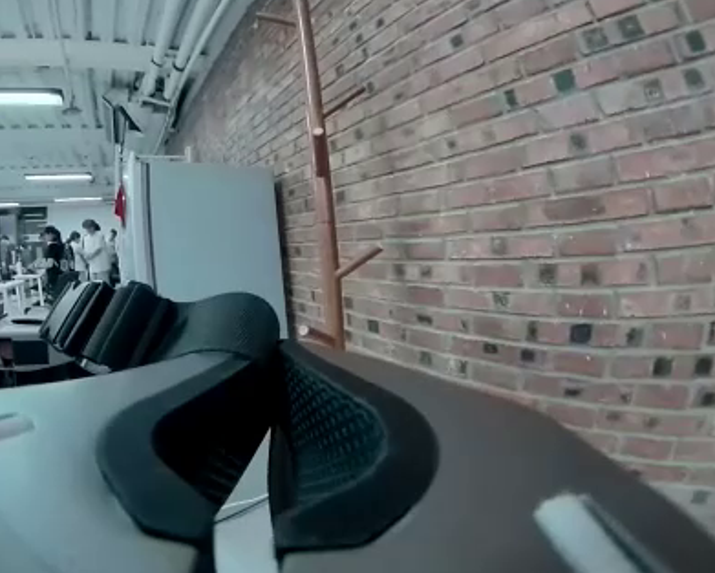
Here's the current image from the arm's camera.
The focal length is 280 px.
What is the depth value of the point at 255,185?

92.7 cm

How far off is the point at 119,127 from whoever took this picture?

184.1 cm

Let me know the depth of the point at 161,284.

72.8 cm

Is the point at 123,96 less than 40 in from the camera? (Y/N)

N

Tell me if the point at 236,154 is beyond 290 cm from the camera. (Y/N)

N

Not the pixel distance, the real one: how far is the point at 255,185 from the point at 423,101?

65.6 cm

